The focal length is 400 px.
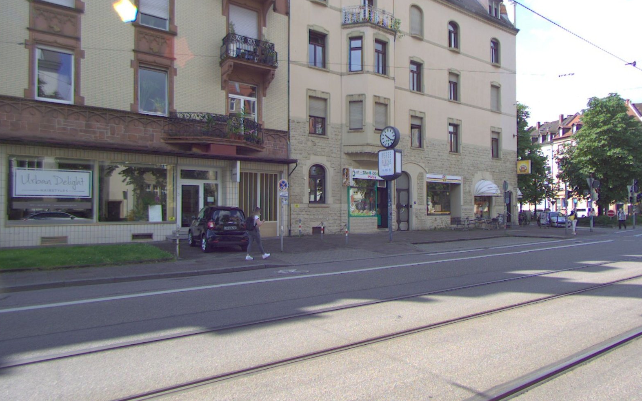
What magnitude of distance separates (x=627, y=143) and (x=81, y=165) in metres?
50.5

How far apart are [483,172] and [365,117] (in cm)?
1279

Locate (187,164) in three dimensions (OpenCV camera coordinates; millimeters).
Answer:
(-5979, -1569, 17954)

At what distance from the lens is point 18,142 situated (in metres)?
14.0

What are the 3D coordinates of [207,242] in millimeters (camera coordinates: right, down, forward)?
(-3836, 1367, 13494)

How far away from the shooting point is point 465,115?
28.8 metres

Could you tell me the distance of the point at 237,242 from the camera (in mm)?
14370

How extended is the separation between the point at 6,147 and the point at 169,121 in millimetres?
5637

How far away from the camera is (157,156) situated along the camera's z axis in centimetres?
1661

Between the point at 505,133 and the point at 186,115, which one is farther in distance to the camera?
the point at 505,133

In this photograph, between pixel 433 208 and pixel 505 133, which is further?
pixel 505 133

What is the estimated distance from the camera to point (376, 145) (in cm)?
2226

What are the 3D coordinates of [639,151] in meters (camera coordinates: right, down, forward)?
(33.22, -4.96, 42.25)

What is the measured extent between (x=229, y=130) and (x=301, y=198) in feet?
17.1

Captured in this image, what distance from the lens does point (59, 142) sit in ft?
46.8

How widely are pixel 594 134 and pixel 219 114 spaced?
42491 mm

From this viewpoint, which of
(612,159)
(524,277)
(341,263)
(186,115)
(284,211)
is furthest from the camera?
(612,159)

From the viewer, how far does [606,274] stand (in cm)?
894

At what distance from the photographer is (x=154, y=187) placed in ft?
71.6

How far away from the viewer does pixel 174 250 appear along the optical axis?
12.1 meters

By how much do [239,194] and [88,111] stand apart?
701 cm

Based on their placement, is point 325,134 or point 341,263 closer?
point 341,263

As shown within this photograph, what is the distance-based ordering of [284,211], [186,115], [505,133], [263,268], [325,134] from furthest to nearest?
[505,133] > [325,134] > [284,211] > [186,115] > [263,268]
